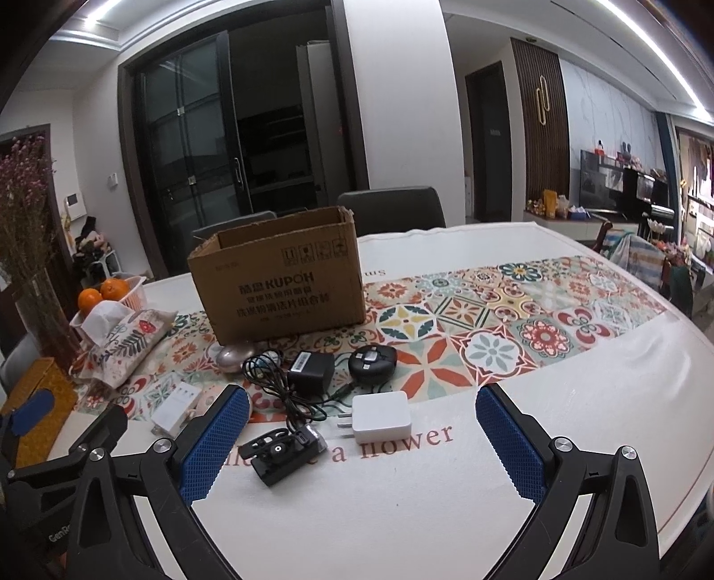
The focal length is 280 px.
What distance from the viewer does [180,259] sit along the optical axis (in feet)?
5.406

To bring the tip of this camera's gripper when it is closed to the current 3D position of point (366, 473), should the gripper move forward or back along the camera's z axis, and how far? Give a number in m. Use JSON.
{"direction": "forward", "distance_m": 0.081}

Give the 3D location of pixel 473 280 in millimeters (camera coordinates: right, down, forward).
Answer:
(209, -50, 483)

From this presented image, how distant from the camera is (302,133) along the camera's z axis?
148.8 centimetres

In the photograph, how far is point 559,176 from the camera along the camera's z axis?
215.6cm

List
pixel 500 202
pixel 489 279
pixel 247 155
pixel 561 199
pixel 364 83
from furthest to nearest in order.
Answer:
pixel 500 202, pixel 561 199, pixel 247 155, pixel 364 83, pixel 489 279

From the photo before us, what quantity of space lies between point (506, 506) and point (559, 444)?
16.5 centimetres

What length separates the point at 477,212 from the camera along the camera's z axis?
135.01 inches

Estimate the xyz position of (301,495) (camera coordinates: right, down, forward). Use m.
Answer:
(-0.051, 0.163, 0.194)

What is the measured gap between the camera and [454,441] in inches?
8.80

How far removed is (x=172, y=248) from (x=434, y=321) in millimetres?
1927

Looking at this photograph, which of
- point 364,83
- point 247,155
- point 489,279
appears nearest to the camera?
point 489,279

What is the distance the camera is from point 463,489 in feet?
0.595

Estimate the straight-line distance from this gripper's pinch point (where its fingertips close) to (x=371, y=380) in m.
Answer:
0.167

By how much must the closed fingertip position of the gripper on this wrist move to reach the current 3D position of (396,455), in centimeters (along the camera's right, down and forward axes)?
(3.0, 9.8, 9.3)

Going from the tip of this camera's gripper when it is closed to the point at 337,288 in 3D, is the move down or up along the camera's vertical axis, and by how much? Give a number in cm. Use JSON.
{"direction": "up", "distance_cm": 6.1}

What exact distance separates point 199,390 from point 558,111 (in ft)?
11.261

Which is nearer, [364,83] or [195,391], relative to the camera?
[195,391]

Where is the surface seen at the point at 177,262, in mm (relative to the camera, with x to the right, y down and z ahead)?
(-1327, -324, 1649)

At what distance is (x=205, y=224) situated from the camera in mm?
1550

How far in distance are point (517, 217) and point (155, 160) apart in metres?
3.321

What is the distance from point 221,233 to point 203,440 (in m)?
0.441

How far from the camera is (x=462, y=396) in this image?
0.268 metres

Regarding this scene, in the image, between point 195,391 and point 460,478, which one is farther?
point 195,391

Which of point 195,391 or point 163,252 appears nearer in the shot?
point 195,391

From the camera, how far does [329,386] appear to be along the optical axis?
0.298m

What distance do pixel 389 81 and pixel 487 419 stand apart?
5.463ft
